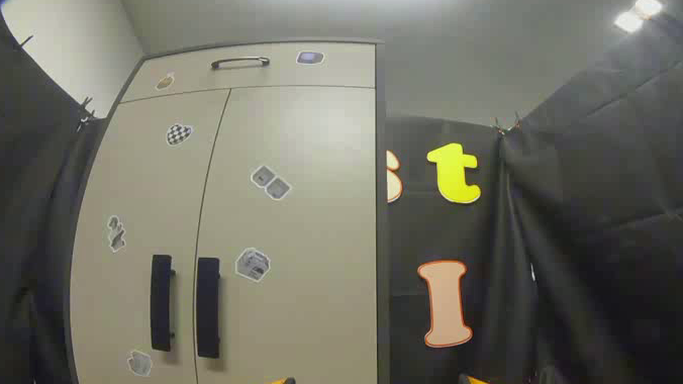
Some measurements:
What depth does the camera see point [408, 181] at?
Around 1.094 m
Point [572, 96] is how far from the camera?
Around 0.759 m
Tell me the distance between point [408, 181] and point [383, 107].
Around 0.600 m
